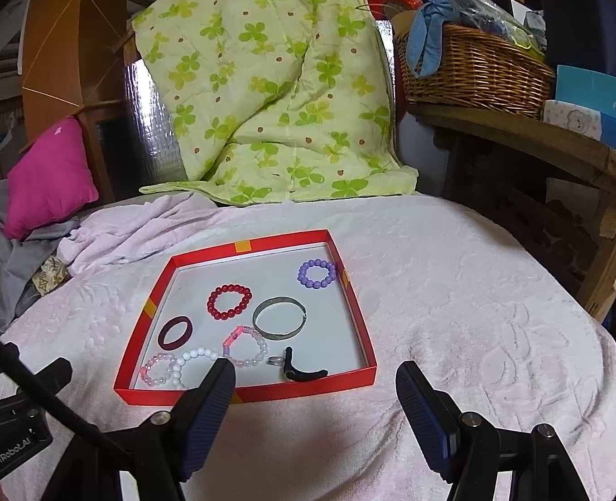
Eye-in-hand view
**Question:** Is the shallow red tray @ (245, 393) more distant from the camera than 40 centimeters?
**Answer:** No

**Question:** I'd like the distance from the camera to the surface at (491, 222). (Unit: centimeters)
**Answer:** 53.4 centimeters

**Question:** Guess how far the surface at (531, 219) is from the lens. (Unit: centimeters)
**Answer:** 62.7 centimeters

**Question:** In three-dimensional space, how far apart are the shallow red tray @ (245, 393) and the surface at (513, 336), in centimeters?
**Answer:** 31.0 centimeters

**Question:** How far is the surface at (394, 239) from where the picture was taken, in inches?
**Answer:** 18.8 inches

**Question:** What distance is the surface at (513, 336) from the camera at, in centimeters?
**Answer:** 25.9 centimeters

